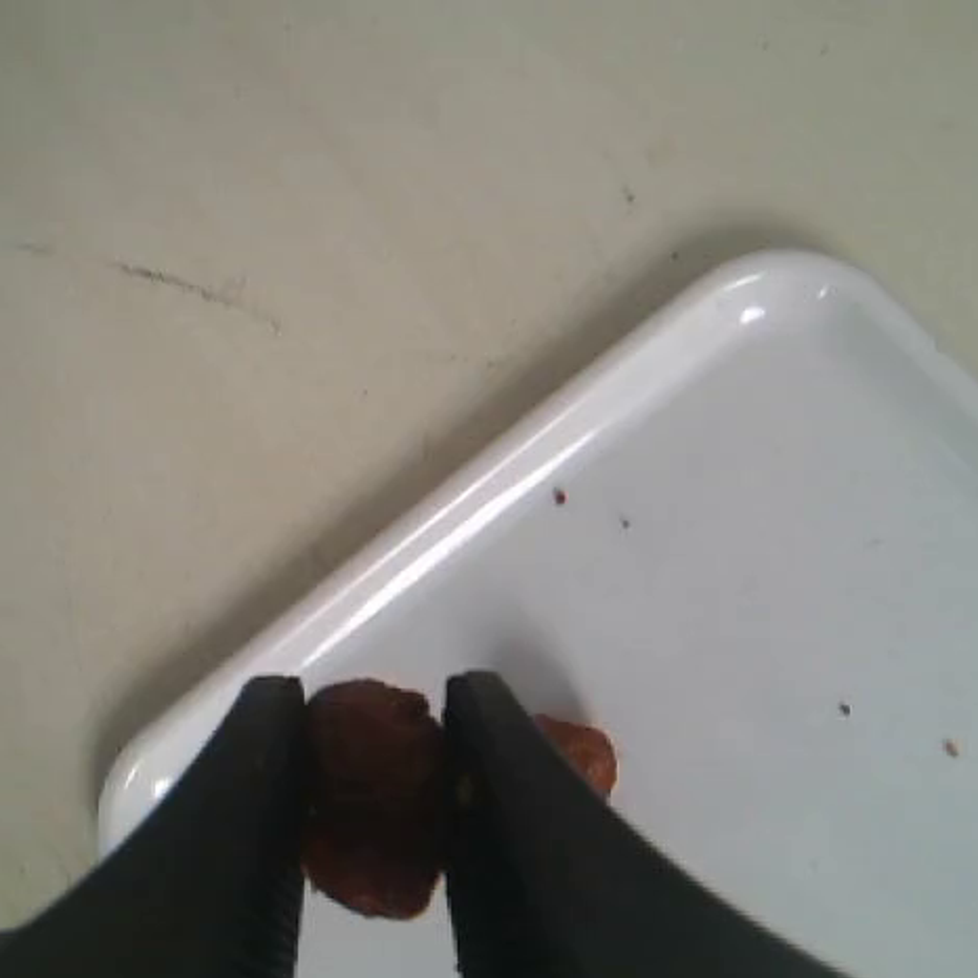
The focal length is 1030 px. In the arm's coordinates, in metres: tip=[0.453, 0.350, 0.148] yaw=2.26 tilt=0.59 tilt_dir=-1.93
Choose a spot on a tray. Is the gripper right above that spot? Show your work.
Tray: at (746, 632)
Where the gripper would land: (376, 754)
Gap right in the image ≈ 0.049 m
Gap up in the image ≈ 0.014 m
Image right, in the arm's axes = (cos(yaw), sin(yaw)) = (cos(2.26), sin(2.26)) = (-0.636, 0.772)
Image up, in the arm's axes = (-sin(yaw), cos(yaw)) = (-0.772, -0.636)
Move = gap right * image right + gap up * image up = 0.049 * (-0.636, 0.772) + 0.014 * (-0.772, -0.636) = (-0.042, 0.029) m
Goal = tip + move = (0.453, 0.350) + (-0.042, 0.029) = (0.411, 0.379) m
Distance to move = sqrt((-0.042)^2 + 0.029^2) = 0.051 m
Lined up (within 0.02 m)? 0.051 >= 0.02, so no
